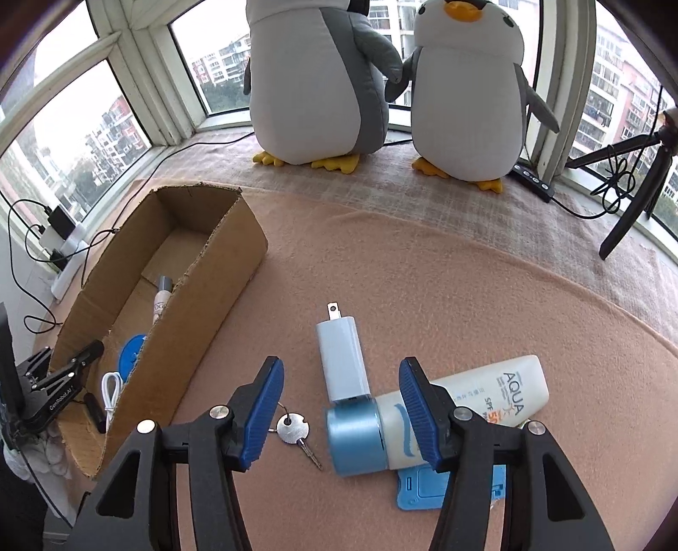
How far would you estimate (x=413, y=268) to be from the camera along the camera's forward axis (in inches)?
7.86

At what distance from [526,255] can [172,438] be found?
0.887 ft

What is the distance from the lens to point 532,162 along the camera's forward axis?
0.24 metres

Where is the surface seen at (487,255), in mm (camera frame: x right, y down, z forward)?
(123, -33, 195)

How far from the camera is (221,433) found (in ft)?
0.22

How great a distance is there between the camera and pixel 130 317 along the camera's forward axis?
0.715ft

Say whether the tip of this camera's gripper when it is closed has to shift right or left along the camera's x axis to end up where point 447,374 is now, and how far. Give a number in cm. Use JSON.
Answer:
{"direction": "right", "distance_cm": 6.9}

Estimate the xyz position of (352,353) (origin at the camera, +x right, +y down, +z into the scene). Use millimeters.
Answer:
(6, 31, 140)

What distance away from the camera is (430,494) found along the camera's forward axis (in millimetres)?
114

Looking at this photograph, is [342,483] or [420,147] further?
[420,147]

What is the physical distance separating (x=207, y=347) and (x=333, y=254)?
0.421ft

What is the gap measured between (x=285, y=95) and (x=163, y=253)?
22.3 cm

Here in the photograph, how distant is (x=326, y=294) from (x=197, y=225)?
17.3cm

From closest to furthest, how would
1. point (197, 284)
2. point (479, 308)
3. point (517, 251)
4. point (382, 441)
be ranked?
point (382, 441) < point (197, 284) < point (479, 308) < point (517, 251)

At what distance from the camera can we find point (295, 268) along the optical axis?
216 mm

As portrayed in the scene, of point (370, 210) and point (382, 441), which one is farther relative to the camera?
point (370, 210)

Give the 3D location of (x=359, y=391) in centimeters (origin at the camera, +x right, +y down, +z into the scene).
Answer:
(1.0, 5.0, 12.9)

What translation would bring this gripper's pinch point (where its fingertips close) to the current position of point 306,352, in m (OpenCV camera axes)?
(-0.025, 0.004, 0.050)

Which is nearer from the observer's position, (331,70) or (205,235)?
(331,70)

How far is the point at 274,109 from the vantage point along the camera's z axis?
9.15 inches

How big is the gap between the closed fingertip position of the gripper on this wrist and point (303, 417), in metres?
0.06

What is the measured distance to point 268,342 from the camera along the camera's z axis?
18.7 centimetres

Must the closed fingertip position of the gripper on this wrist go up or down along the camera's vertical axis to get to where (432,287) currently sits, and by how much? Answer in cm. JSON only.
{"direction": "up", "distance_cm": 4.2}

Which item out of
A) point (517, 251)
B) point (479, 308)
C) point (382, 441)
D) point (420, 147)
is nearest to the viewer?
point (382, 441)

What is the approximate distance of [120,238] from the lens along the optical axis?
0.685ft

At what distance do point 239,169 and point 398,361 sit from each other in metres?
0.33

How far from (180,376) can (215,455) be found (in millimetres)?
136
